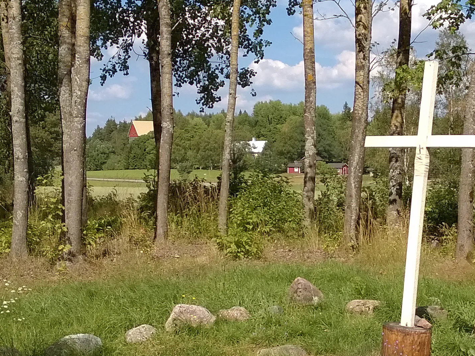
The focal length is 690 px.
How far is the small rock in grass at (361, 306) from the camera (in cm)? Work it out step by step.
Opposite edges: (346, 304), (380, 306)
True size ≈ 36.9 cm
Apparent size = √((380 - 346)² + (306 - 304)²) = 34 px
Distance = focal length · true size / apparent size = 690 · 36.9 / 34 = 748.9 cm
